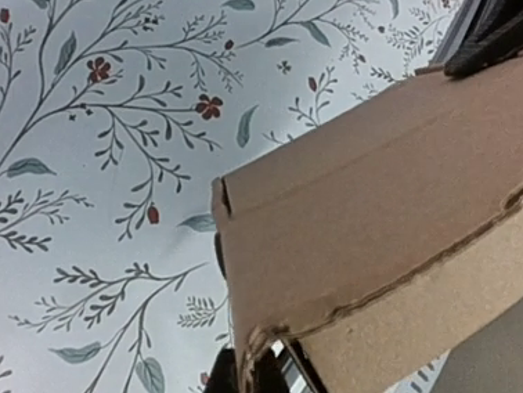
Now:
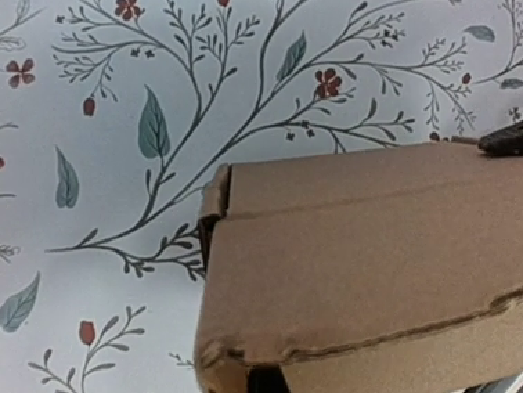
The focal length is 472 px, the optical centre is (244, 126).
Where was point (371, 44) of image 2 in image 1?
[134, 31]
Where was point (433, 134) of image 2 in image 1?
[202, 96]
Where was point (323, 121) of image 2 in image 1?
[98, 100]
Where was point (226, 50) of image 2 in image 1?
[10, 57]
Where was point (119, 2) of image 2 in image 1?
out of view
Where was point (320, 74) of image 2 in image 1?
[91, 63]
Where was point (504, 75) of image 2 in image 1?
[268, 36]
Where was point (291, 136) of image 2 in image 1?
[72, 117]
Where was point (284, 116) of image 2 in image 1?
[64, 102]
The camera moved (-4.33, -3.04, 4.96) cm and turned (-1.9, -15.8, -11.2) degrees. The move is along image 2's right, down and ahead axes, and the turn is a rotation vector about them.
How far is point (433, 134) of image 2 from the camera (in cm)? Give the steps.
Match in image 1: (202, 96)
Lens distortion: too large to triangulate
Depth ≈ 24.5 cm
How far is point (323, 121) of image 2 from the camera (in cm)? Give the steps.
Match in image 1: (98, 100)
Lens distortion: too large to triangulate
Depth ≈ 22.9 cm
